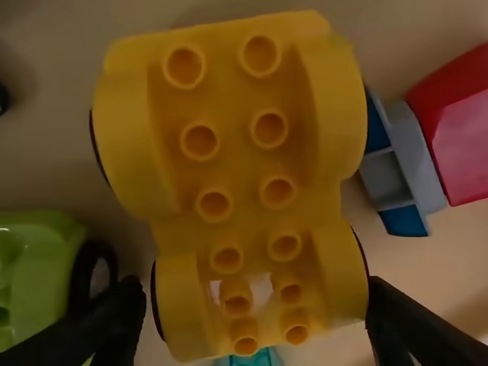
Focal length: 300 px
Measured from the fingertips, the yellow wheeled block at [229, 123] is 6 cm away.
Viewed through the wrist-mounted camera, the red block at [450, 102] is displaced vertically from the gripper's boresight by 6 cm up.
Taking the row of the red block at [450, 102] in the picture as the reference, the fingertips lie below it.
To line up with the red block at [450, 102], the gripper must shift right.
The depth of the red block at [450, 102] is 8 cm.
